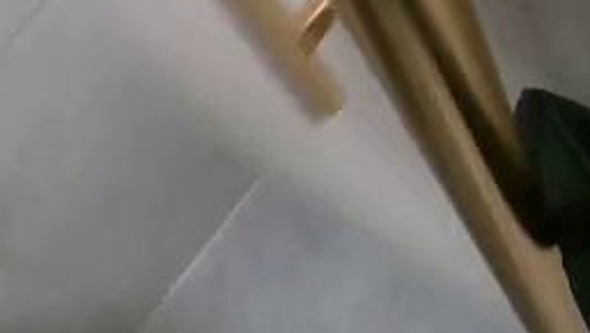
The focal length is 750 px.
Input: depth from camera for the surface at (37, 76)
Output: 58.7 centimeters
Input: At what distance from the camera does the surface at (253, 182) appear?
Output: 83.9 centimeters
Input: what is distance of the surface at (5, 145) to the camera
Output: 59.8 centimeters
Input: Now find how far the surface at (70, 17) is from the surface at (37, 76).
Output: 5.5 centimeters
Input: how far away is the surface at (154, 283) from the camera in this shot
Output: 81.0 centimeters
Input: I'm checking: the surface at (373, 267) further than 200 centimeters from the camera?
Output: No
